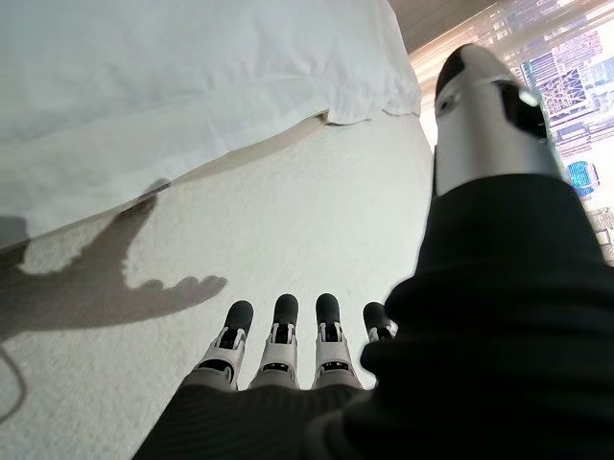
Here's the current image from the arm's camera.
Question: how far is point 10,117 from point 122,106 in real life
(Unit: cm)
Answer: approx 6.0 cm

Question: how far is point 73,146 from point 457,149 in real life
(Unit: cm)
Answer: approx 21.8 cm

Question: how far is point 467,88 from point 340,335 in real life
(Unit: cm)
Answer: approx 10.9 cm

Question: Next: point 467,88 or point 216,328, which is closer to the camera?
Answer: Point 467,88 is closer to the camera.

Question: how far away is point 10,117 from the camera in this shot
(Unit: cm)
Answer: Around 17.1 cm.

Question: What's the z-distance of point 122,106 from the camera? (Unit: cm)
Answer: 19.6 cm or so.

